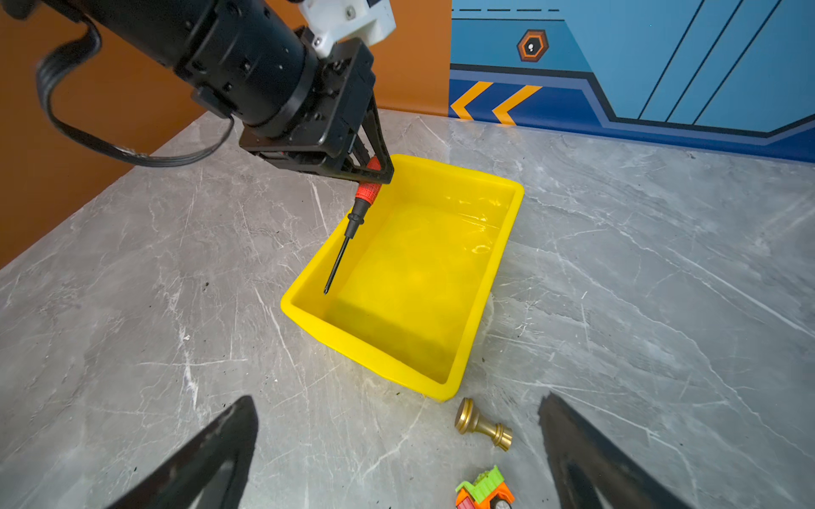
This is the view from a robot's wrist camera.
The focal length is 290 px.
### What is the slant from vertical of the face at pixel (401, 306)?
90°

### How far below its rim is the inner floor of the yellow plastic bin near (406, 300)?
3 inches

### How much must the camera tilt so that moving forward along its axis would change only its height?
36°

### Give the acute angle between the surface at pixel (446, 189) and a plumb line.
0°

